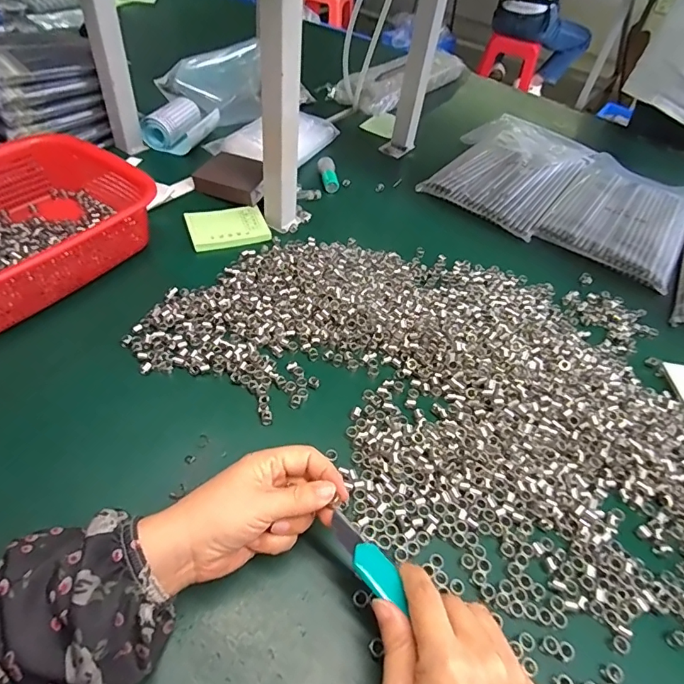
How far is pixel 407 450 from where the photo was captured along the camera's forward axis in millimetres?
399

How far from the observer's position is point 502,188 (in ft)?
2.407

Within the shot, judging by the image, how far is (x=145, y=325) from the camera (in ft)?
1.544

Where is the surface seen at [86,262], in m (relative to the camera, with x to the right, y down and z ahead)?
(-0.265, -0.082, 0.484)

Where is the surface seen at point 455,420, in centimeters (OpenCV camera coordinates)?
(10.4, 7.2, 43.0)

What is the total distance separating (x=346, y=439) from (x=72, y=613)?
229mm

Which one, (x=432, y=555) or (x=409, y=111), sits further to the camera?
(x=409, y=111)

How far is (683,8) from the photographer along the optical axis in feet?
2.979

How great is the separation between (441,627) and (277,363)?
0.274 m

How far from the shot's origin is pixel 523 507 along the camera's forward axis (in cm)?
38.2

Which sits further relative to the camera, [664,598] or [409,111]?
[409,111]

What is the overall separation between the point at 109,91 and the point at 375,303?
51.4 centimetres

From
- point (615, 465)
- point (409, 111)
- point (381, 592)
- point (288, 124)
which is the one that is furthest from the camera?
point (409, 111)

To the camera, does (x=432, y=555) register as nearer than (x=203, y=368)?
Yes

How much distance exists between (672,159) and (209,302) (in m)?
0.994

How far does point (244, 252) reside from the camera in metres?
0.568

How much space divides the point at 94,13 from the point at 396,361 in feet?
1.905

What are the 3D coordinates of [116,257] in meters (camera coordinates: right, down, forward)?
(-0.250, -0.093, 0.517)

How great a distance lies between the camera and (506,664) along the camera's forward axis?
0.793 ft

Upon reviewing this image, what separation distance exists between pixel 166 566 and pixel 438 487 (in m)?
0.213

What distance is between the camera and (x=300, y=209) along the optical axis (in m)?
0.638

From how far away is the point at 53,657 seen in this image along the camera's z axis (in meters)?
0.247

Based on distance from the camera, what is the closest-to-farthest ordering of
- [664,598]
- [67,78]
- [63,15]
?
[664,598] < [67,78] < [63,15]
